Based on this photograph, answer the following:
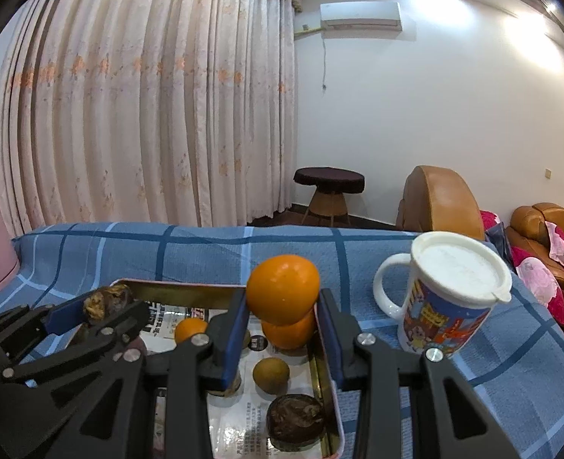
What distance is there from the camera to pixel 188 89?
1.15 m

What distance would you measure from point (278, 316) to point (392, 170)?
2.36m

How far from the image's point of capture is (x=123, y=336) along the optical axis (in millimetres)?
93

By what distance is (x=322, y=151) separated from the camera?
2.37 meters

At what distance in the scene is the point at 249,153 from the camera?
74.26 inches

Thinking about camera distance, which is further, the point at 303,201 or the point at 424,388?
the point at 303,201

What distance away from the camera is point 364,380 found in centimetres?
6.0

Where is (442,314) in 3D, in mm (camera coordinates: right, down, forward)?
(118, 61, 132)

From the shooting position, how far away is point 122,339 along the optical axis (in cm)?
9.1

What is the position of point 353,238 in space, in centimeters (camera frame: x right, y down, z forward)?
(8.4, 1.1, 26.6)

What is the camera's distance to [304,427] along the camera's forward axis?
0.10m

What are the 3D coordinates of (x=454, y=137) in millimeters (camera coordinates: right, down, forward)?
(1618, -882, 1615)

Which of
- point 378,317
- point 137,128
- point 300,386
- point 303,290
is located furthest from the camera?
point 137,128

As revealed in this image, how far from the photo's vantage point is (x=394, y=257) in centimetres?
19.5

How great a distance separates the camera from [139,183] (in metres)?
1.06

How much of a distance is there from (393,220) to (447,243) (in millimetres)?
2319

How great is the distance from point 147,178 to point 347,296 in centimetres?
126.1

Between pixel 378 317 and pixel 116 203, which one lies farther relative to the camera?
pixel 116 203

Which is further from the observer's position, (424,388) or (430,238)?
(430,238)

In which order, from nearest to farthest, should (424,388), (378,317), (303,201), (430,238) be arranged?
(424,388) → (430,238) → (378,317) → (303,201)

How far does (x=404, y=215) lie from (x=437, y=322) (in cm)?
170.8

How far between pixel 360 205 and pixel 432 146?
100.9 centimetres

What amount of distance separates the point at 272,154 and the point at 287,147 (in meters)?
0.26
